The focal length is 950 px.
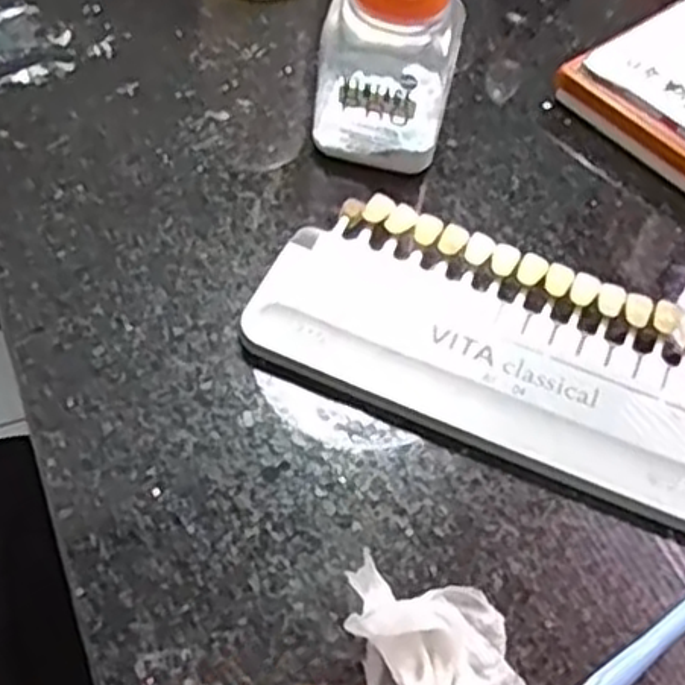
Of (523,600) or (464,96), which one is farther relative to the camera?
(464,96)

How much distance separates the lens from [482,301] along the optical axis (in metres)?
0.28

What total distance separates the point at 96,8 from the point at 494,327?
201mm

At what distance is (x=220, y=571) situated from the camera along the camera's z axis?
23.2 centimetres

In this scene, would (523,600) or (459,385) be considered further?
(459,385)

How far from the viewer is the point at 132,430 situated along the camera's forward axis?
0.25m

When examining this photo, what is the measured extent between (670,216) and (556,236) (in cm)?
4.2

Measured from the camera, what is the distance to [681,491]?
0.25 metres

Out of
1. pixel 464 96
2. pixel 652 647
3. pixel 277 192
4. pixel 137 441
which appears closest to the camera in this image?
pixel 652 647

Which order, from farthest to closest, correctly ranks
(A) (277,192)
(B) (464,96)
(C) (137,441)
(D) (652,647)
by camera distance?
(B) (464,96)
(A) (277,192)
(C) (137,441)
(D) (652,647)

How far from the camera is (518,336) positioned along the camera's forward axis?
0.28 m

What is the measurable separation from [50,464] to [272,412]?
58 mm

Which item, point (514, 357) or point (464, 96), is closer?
point (514, 357)

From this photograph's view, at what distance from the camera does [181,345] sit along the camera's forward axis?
0.27 m

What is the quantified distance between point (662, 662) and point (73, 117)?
0.24m

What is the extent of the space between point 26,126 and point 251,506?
0.515 ft

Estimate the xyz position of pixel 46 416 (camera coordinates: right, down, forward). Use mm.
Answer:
(-77, 19, 252)

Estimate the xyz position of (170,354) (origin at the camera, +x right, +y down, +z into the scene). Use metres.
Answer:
(-0.048, 0.003, 0.268)

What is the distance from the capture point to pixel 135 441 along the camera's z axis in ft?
0.82

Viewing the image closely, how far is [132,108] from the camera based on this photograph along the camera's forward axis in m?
0.33

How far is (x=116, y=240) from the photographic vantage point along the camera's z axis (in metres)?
0.29

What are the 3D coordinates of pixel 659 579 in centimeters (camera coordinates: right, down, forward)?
(8.0, 6.0, 24.0)

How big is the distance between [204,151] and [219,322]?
0.237 ft
